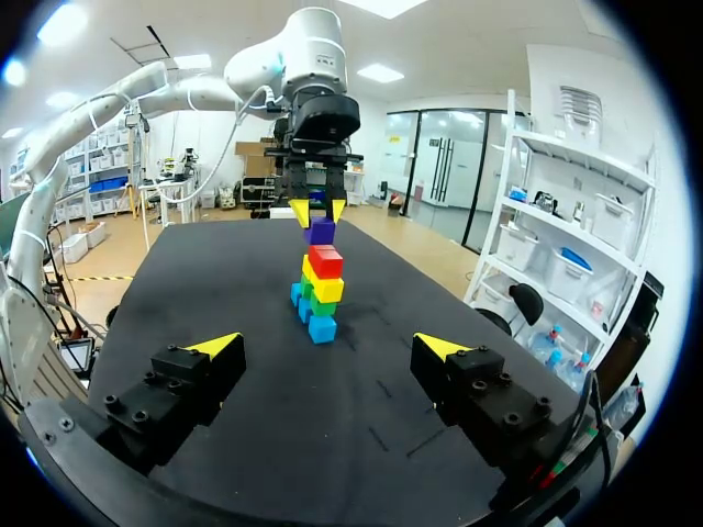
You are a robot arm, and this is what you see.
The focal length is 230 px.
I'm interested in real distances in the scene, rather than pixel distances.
Question: Based on this photo, what's the distance between point (416, 78) and point (321, 232)?
Answer: 4.18 m

Question: I need to know: is point (416, 78) over 1 m from the camera? Yes or no?
Answer: yes

Question: Tell which is farther away: point (211, 165) or point (313, 154).
Answer: point (211, 165)

Question: From this vantage point, how far off is point (274, 296)?
Answer: 0.40 m

Question: the depth at point (205, 153)?
Answer: 3.43 m

Question: What's the distance from my viewpoint to point (430, 148)?
Answer: 3.81 m

Question: How far is point (321, 232) from where the picture was taken?
Answer: 0.29 m

Question: Point (274, 296) is how far from point (430, 148)?
Answer: 4.43 m

